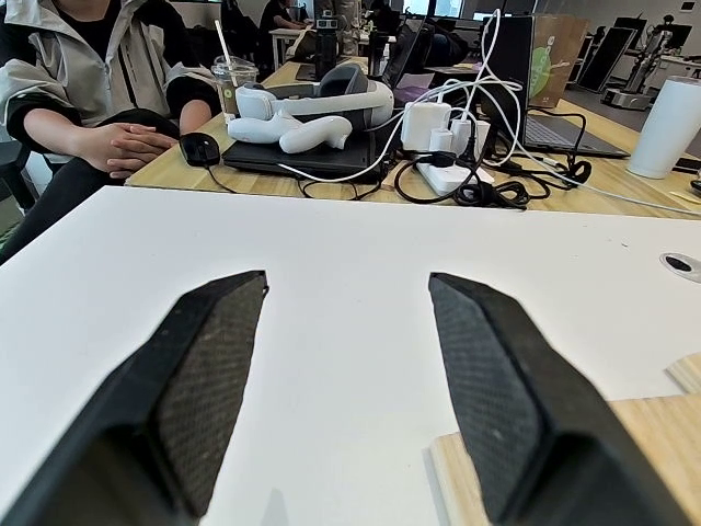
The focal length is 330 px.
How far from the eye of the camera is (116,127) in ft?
2.02

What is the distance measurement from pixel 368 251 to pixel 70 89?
2.886 feet

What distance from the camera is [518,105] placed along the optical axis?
0.58 metres

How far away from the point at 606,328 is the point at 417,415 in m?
0.21

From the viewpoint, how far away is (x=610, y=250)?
40.9 cm

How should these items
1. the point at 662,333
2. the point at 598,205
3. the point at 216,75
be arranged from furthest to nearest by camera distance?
the point at 216,75 → the point at 598,205 → the point at 662,333

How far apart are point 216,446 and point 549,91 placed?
1.43 meters

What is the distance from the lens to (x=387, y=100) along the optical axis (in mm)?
628

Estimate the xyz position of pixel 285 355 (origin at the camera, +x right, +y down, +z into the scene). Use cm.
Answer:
(-5.1, 6.4, 25.9)

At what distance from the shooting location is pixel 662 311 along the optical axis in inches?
12.81

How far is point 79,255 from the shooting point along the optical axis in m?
0.34

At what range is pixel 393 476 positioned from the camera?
7.70 inches

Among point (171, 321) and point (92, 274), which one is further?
point (92, 274)

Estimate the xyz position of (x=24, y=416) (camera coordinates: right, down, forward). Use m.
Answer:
(-0.208, 0.092, 0.210)

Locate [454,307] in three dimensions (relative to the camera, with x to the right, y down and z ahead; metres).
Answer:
(0.026, 0.008, 0.082)

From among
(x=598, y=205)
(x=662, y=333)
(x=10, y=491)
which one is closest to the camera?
(x=10, y=491)

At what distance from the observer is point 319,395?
0.23m

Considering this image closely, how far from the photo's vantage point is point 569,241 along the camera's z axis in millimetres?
421

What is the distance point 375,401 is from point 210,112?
2.878 ft

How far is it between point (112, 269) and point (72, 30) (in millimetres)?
775

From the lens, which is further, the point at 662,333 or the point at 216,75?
the point at 216,75

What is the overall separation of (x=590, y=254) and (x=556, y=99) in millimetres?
1030

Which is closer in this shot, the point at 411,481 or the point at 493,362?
the point at 493,362
